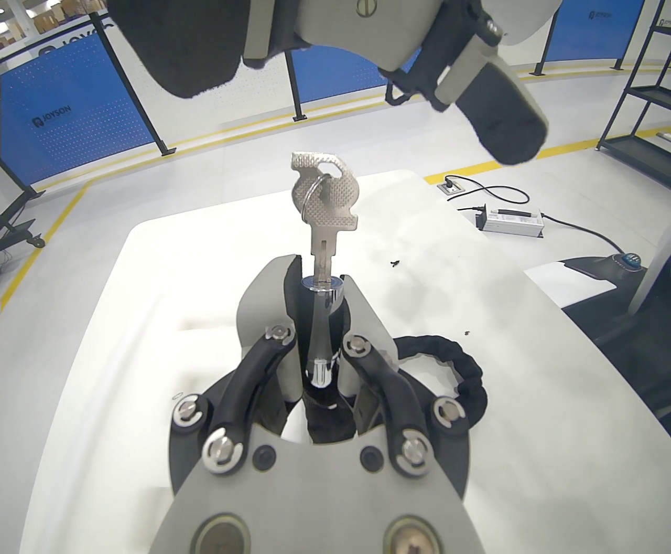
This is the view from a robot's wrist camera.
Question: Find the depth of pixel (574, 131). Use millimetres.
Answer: 1665

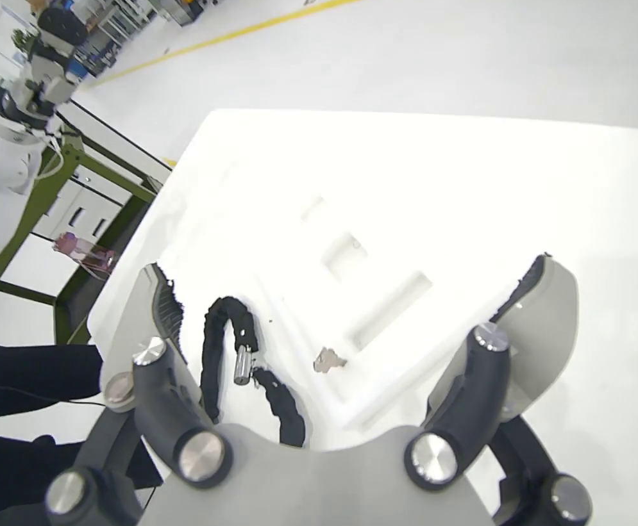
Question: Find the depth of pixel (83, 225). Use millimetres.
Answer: 1764

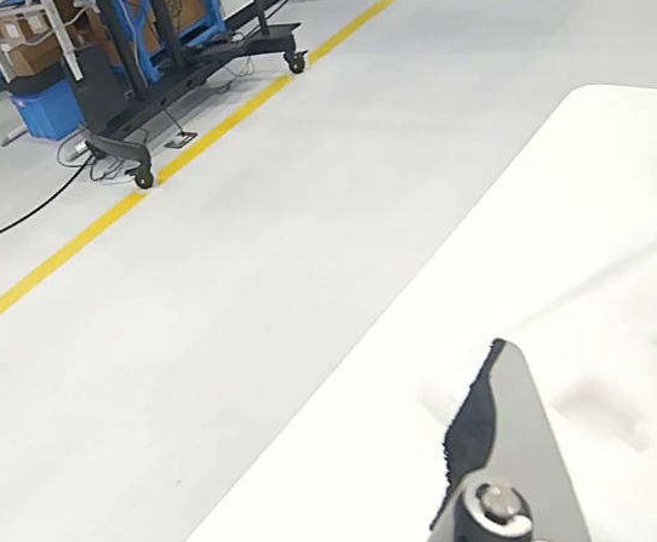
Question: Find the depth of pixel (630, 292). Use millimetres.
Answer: 480

